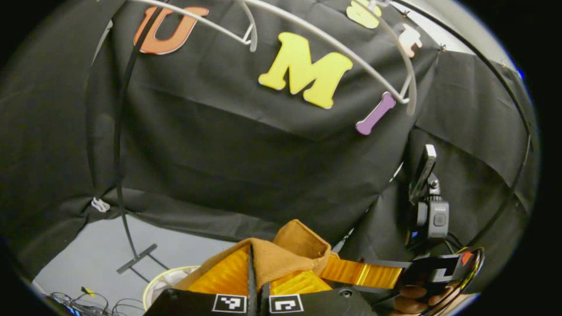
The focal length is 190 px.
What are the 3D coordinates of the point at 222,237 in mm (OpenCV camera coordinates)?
(-354, 562, 1021)

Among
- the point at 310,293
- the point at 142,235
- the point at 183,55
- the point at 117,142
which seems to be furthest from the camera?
the point at 142,235

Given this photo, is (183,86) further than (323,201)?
No

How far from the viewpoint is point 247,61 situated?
0.576 metres

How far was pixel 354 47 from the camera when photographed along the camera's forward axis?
60.2cm

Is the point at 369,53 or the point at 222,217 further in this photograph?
the point at 222,217

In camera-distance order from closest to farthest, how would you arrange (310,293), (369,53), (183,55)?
(310,293) → (183,55) → (369,53)

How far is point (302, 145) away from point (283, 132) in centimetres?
11.0

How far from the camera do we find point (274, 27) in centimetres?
53.3

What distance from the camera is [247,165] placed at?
0.792m

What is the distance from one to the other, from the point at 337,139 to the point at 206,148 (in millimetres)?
562

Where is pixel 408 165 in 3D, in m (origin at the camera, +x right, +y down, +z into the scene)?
(0.682, 0.037, 0.826)

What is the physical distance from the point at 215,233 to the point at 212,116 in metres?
0.802

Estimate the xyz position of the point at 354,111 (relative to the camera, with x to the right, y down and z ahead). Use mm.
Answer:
(319, -227, 733)

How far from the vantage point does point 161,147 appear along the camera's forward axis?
26.31 inches

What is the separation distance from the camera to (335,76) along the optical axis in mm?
645

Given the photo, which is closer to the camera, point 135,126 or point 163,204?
point 135,126

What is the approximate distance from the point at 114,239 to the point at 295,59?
130.3 centimetres

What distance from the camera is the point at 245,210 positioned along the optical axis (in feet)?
3.093

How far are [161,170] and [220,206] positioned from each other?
0.372 meters

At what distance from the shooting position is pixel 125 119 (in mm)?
562

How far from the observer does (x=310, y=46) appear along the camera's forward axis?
0.584 meters

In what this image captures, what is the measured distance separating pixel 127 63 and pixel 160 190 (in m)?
0.713
